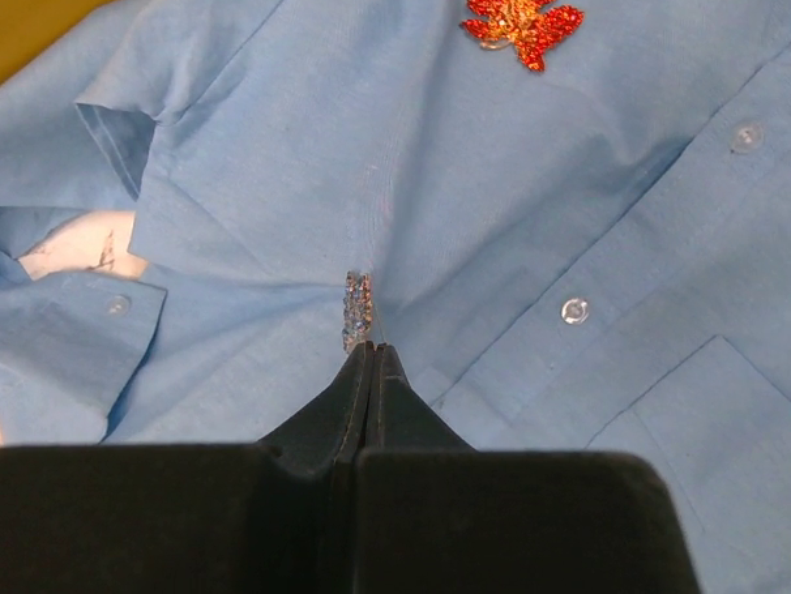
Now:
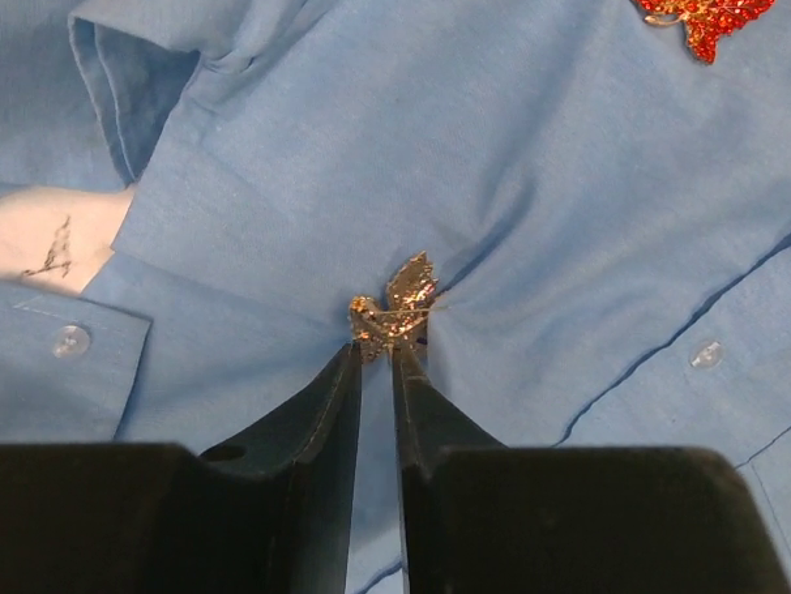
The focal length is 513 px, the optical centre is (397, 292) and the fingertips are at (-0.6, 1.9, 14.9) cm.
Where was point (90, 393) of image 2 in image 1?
[127, 338]
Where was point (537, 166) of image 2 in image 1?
[415, 165]
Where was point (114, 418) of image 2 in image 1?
[140, 354]
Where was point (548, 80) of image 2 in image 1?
[407, 99]
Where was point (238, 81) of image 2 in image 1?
[178, 131]
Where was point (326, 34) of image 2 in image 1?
[242, 96]
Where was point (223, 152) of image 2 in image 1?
[183, 183]
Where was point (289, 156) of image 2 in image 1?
[226, 181]
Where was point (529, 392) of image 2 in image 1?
[434, 347]
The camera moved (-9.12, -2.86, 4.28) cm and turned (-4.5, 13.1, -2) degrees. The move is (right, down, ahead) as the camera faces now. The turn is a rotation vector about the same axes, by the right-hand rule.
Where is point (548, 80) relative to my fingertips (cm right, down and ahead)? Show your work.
Match in image 1: (407, 99)
Lens distortion: small
With the camera's turn undone = (407, 99) rotated by (4.5, -13.1, 2) degrees = (294, 45)
Parallax in x = 294 − 548 = -254 px
Pixels from centre = 294 − 397 = -103 px
Depth = (focal length × move right − pixels from centre × move ahead) / parallax = (513 × (-9.12) − (-103) × 4.28) / (-254) = (-4678.56 − (-440.84)) / (-254) = -4237.72 / (-254) = 16.7 cm
Right of the camera = (x − centre x) × depth / focal length = (548 − 397) × 16.7 / 513 = 4.9 cm
Down from the camera = (y − centre y) × depth / focal length = (80 − 292) × 16.7 / 513 = -6.9 cm
Offset = (right, down, depth) − fingertips = (4.9, -6.9, 16.7) − (-0.6, 1.9, 14.9) = (5.5, -8.8, 1.8) cm
Between the fingers? no
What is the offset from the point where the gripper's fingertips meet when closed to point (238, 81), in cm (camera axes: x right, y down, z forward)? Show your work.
Match in image 1: (178, 131)
Lens distortion: small
With the camera's turn undone = (178, 131) rotated by (4.5, -13.1, 2) degrees = (19, 48)
Parallax in x = 19 − 238 = -219 px
Pixels from centre = 19 − 397 = -378 px
Depth = (focal length × move right − pixels from centre × move ahead) / parallax = (513 × (-9.12) − (-378) × 4.28) / (-219) = (-4678.56 − (-1617.84)) / (-219) = -3060.72 / (-219) = 14.0 cm
Right of the camera = (x − centre x) × depth / focal length = (238 − 397) × 14.0 / 513 = -4.3 cm
Down from the camera = (y − centre y) × depth / focal length = (81 − 292) × 14.0 / 513 = -5.8 cm
Offset = (right, down, depth) − fingertips = (-4.3, -5.8, 14.0) − (-0.6, 1.9, 14.9) = (-3.7, -7.7, -0.9) cm
Between the fingers? no
